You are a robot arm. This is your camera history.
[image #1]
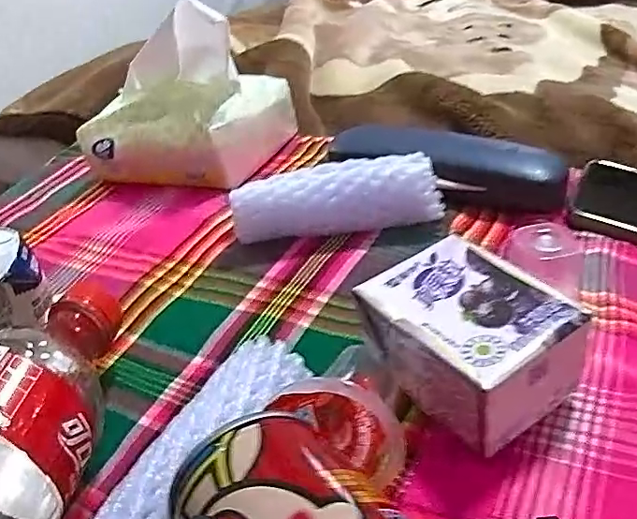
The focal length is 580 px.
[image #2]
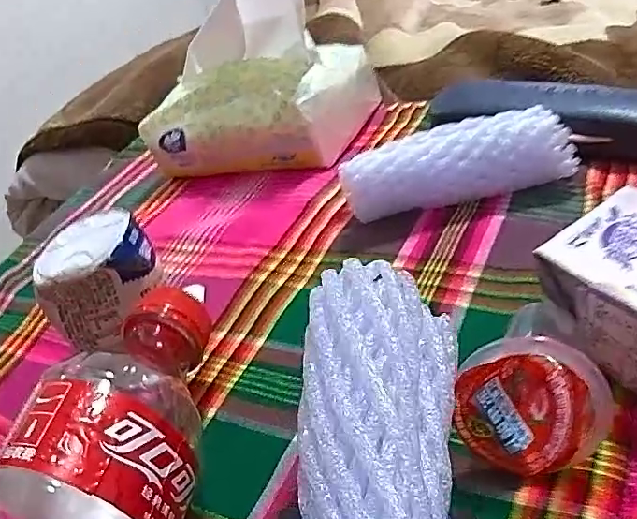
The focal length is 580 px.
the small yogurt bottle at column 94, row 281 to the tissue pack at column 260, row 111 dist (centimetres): 17
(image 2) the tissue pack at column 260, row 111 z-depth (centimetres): 34
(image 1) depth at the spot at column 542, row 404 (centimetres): 18
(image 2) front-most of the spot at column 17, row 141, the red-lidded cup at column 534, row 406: red-lidded cup at column 534, row 406
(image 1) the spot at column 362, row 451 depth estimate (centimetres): 16
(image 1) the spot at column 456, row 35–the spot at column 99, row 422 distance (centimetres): 95
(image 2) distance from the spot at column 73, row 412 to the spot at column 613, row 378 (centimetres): 16
